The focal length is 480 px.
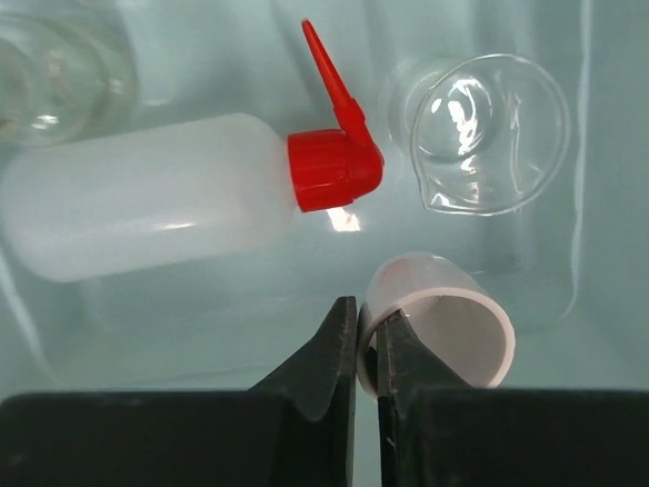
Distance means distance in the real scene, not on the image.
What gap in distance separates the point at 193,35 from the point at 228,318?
0.473 ft

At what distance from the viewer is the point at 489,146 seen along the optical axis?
0.772 ft

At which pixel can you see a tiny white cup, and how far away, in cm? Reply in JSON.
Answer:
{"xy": [455, 331], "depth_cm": 14.2}

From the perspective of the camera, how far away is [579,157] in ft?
0.645

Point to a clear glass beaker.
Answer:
(482,131)

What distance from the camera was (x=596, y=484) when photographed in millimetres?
28

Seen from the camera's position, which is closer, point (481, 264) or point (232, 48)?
point (232, 48)

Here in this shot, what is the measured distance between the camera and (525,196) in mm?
243

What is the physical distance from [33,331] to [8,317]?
18mm

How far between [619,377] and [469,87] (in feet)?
0.468

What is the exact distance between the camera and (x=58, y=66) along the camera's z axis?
177 mm

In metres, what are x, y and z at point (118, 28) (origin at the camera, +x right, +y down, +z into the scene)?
(-0.086, -0.090, 0.212)

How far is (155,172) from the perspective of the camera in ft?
0.652

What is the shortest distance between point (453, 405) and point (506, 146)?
228 millimetres

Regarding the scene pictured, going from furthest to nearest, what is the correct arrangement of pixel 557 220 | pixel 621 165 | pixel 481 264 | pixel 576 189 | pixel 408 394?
pixel 481 264 → pixel 557 220 → pixel 576 189 → pixel 621 165 → pixel 408 394

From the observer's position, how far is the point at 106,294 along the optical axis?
0.266 meters

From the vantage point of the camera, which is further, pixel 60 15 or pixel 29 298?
pixel 29 298

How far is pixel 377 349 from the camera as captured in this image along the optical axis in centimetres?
10.3

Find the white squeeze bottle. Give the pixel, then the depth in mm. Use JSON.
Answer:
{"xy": [131, 210], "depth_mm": 201}

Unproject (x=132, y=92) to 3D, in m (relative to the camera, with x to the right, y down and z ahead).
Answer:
(-0.084, -0.067, 0.223)
